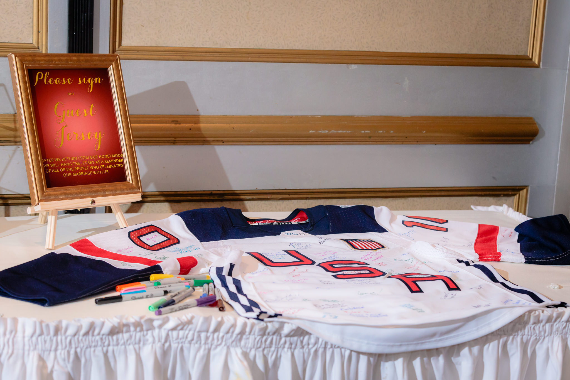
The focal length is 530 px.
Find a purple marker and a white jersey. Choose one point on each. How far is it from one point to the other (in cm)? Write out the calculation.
Purple marker: pixel (186, 304), depth ~ 98.1 cm
White jersey: pixel (377, 281), depth ~ 108.3 cm
Difference in the image plane ~ 37.1 cm
Depth difference = 108.3 - 98.1 = 10.2 cm
Straight-line distance = sqrt(difference in the image plane**2 + depth difference**2) = sqrt(37.1**2 + 10.2**2) = 38.5 cm
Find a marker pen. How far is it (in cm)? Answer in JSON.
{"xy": [129, 297], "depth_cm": 101.0}
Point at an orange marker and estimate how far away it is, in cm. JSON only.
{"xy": [133, 285], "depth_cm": 104.1}
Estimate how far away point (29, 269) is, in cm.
108.1
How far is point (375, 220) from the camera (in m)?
1.535
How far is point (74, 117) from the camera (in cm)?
143.7
